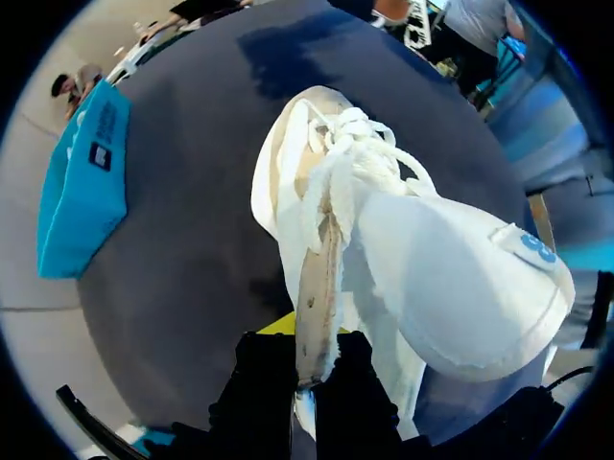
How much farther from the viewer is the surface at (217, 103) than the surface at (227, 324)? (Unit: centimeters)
The surface at (217, 103) is farther by 4.6 centimetres.
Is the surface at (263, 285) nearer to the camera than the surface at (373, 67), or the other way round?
Going with the surface at (263, 285).
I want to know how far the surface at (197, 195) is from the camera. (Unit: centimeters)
Roughly 23.6 centimetres.
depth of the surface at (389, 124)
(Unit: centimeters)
Roughly 22.9 centimetres from the viewpoint.
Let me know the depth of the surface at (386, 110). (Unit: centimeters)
Roughly 23.2 centimetres from the viewpoint.
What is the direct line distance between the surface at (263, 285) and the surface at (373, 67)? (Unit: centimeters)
About 38.4 centimetres, straight-line.
